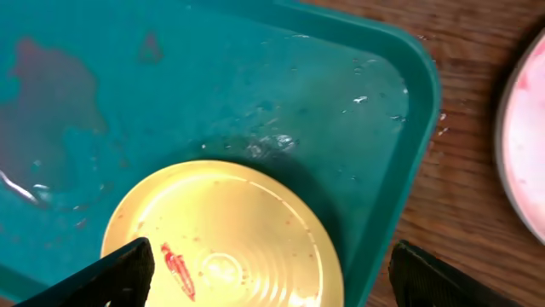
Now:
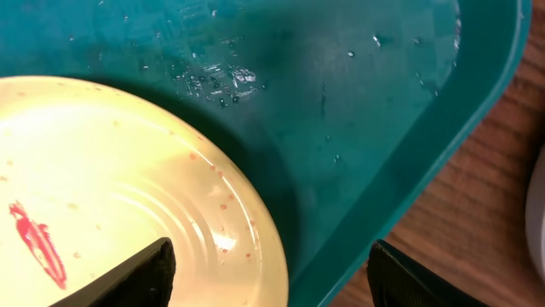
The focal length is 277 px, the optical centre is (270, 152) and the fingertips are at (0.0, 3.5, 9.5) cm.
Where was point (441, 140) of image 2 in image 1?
[413, 148]
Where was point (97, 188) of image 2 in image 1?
[210, 224]
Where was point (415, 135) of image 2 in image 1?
[399, 149]
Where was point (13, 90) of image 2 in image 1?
[166, 173]
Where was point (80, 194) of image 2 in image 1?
[199, 231]
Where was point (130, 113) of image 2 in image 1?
[224, 173]
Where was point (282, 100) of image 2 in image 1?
[309, 147]
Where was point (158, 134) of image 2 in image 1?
[240, 183]
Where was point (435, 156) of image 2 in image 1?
[413, 159]
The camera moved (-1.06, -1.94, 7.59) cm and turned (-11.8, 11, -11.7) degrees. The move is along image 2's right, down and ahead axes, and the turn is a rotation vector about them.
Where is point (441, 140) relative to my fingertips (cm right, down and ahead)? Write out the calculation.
Match in image 1: (413, 148)
Lens distortion: small
Without the rotation = (413, 148) rotated by (11.8, -11, 11.7) degrees = (356, 115)
Shift in x = 356 - 441 = -85 px
Pixels from centre = 356 - 270 = 86 px
Depth = (focal length * move right - pixels from centre * move ahead) / shift = (277 * (-1.06) - 86 * 7.59) / (-85) = (-293.62 - 652.74) / (-85) = -946.36 / (-85) = 11.1 cm
Right of the camera = (x - centre x) * depth / focal length = (441 - 270) * 11.1 / 277 = 6.9 cm
Down from the camera = (y - centre y) * depth / focal length = (140 - 152) * 11.1 / 277 = -0.5 cm
Offset = (right, down, depth) - fingertips = (6.9, -0.5, 11.1) - (0.0, 3.5, 9.5) = (6.9, -4.0, 1.6) cm
If I closed now, would that point be between the fingertips? no
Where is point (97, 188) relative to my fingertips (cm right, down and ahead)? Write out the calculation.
Match in image 1: (210, 224)
Lens distortion: small
Without the rotation = (210, 224) rotated by (11.8, -11, 11.7) degrees = (146, 149)
Shift in x = 146 - 97 = 49 px
Pixels from centre = 146 - 270 = -124 px
Depth = (focal length * move right - pixels from centre * move ahead) / shift = (277 * (-1.06) - (-124) * 7.59) / 49 = (-293.62 - (-941.16)) / 49 = 647.54 / 49 = 13.2 cm
Right of the camera = (x - centre x) * depth / focal length = (97 - 270) * 13.2 / 277 = -8.2 cm
Down from the camera = (y - centre y) * depth / focal length = (188 - 152) * 13.2 / 277 = 1.7 cm
Offset = (right, down, depth) - fingertips = (-8.2, 1.7, 13.2) - (0.0, 3.5, 9.5) = (-8.2, -1.8, 3.7) cm
If I closed now, would that point be between the fingertips? no
